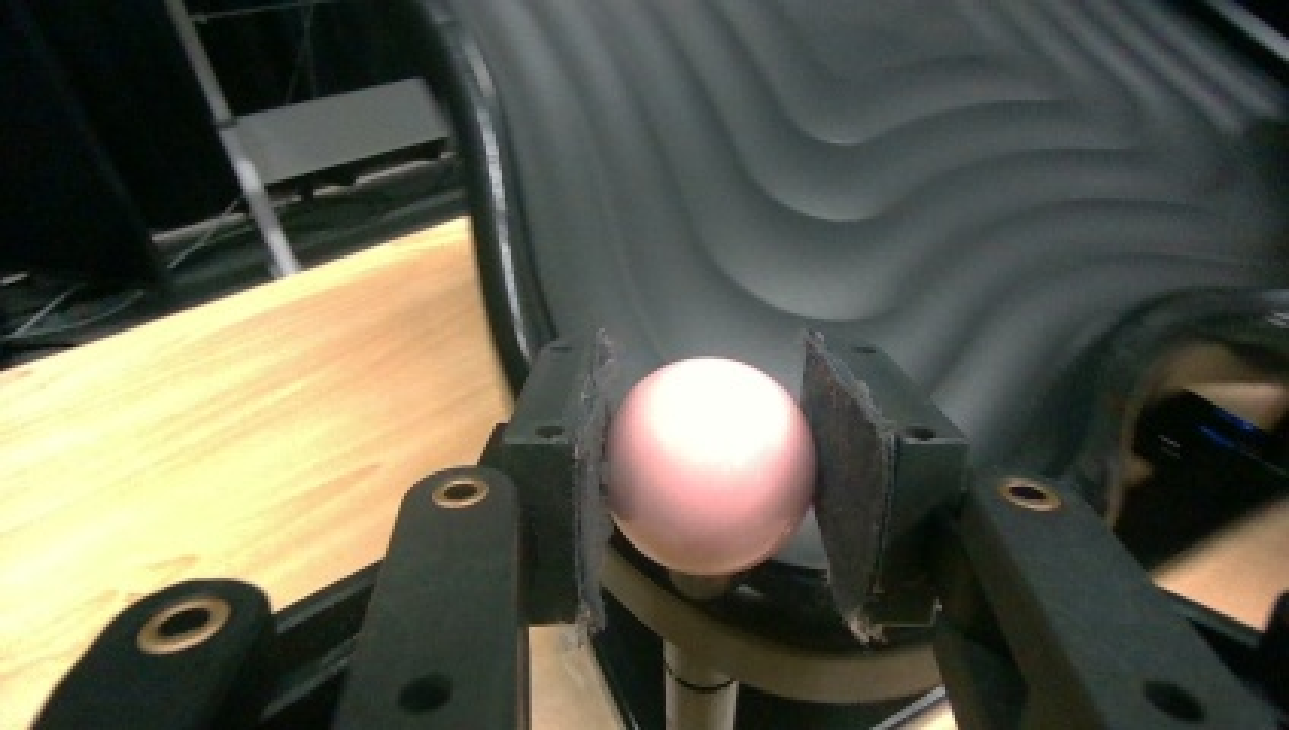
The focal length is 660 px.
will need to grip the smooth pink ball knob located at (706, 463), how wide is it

27 millimetres.

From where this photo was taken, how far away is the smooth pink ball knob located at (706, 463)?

82 millimetres.

